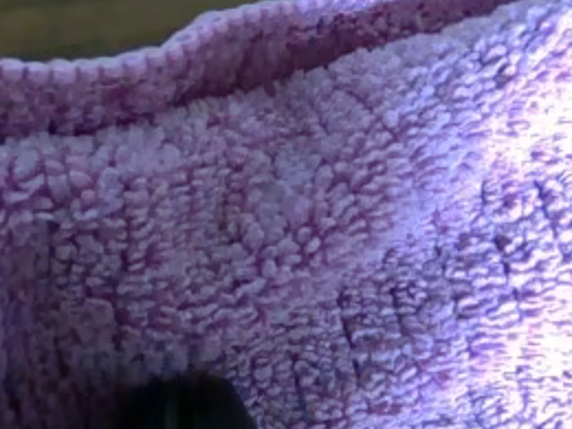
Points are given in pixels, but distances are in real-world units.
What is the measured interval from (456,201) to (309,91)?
0.02m

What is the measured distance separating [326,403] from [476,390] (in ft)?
0.07

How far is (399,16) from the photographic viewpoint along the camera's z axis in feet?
0.32

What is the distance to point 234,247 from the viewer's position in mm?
85

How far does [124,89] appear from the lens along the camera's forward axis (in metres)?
0.09

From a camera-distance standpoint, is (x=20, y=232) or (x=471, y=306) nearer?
(x=20, y=232)

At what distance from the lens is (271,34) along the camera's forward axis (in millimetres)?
91

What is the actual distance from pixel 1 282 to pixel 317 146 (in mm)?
40

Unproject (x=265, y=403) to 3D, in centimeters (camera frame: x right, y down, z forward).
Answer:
(-0.3, 2.3, 9.1)

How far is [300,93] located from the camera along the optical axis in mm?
91

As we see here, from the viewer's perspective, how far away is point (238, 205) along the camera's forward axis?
0.09 meters

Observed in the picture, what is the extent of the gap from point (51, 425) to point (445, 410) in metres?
0.05

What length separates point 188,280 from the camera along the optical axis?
0.274 ft

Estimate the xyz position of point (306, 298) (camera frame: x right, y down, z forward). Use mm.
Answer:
(2, 10, 89)

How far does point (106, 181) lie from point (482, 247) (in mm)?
48

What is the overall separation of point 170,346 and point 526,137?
2.05 inches

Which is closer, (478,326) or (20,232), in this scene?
(20,232)

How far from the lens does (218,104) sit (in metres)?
0.09

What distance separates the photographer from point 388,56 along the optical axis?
9.3 cm

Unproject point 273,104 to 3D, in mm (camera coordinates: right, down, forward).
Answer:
(-2, -14, 90)
